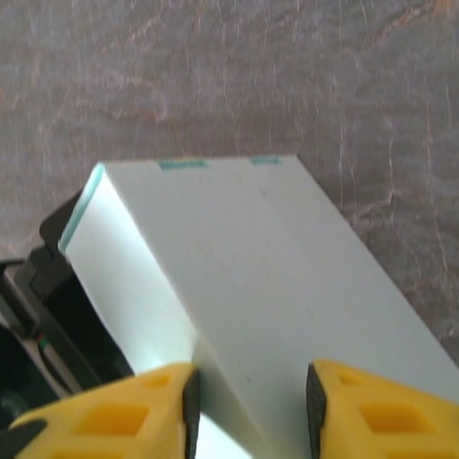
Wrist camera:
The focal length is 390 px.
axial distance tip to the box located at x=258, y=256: 3.3 cm.
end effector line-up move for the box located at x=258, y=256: 0.1 cm right; 1.5 cm up.
